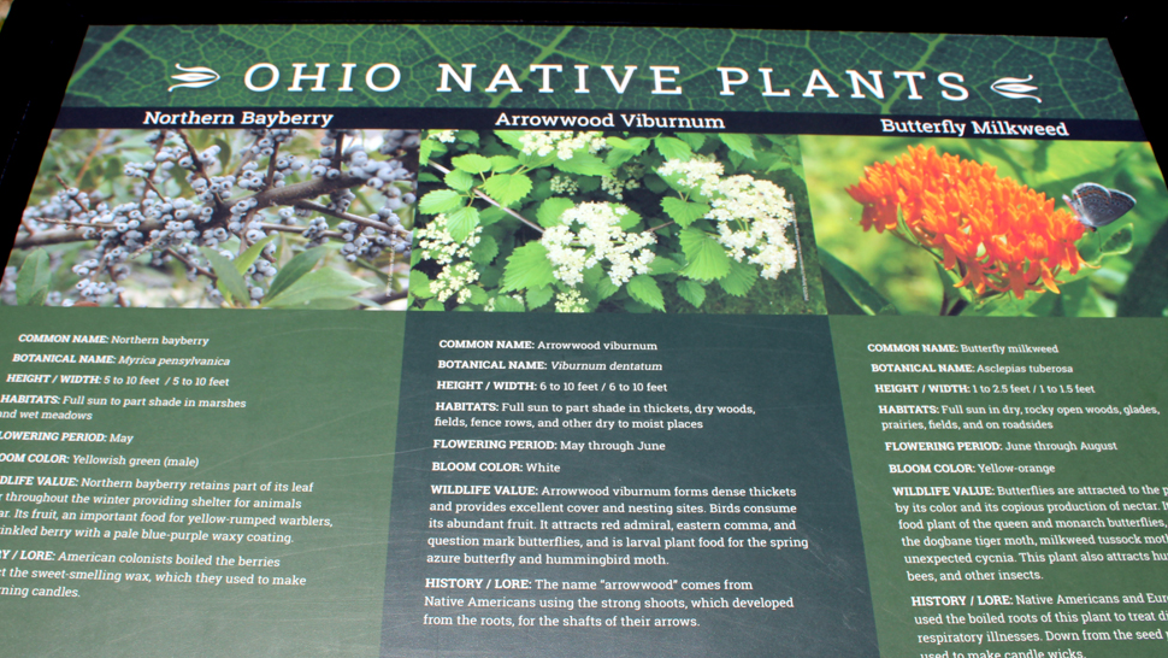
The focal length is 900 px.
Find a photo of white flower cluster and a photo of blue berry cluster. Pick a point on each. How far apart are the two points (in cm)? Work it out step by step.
Photo of white flower cluster: at (612, 224), depth ≈ 68.0 cm
Photo of blue berry cluster: at (217, 221), depth ≈ 68.6 cm
Offset across the image ≈ 30.0 cm
Depth offset = 68.6 − 68.0 = 0.6 cm
Distance = √(offset across the image² + depth offset²) = √(30.0² + 0.6²) = 30.0 cm
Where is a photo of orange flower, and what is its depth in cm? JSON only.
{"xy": [997, 227], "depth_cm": 69.9}
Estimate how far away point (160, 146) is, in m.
0.71
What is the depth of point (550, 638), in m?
0.57
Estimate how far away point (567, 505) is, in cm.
60.4
